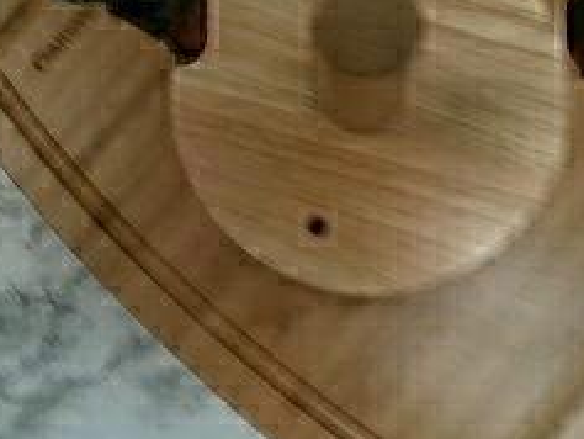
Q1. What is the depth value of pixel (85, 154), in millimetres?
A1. Approximately 307 millimetres.

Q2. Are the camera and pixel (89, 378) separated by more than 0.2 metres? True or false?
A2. True.

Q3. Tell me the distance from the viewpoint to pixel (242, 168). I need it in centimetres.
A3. It's 27.8 centimetres away.

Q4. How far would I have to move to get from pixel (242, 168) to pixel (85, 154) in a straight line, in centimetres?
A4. 7.3 centimetres or so.

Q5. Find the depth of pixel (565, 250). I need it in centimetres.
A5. Close to 29.0 centimetres.

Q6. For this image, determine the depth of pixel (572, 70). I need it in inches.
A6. Looks like 11.8 inches.

